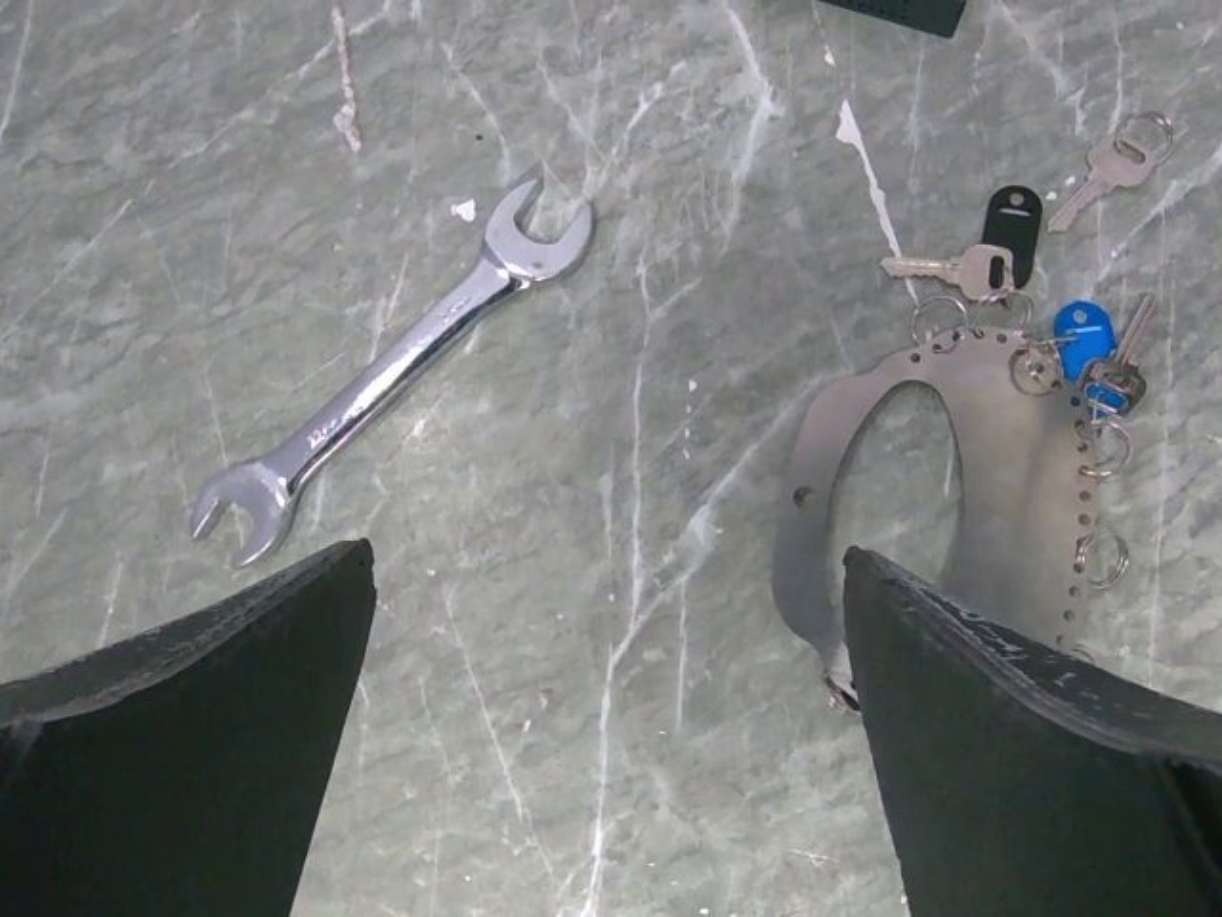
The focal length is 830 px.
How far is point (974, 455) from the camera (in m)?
0.335
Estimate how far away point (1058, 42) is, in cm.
36.3
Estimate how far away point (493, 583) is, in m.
0.350
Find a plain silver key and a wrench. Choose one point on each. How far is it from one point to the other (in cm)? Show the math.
Plain silver key: pixel (1121, 161), depth ≈ 34.8 cm
Wrench: pixel (262, 482), depth ≈ 36.6 cm
Gap across the image ≈ 39.8 cm
Depth gap = 36.6 - 34.8 = 1.8 cm
Distance = √(gap across the image² + depth gap²) = √(39.8² + 1.8²) = 39.8 cm
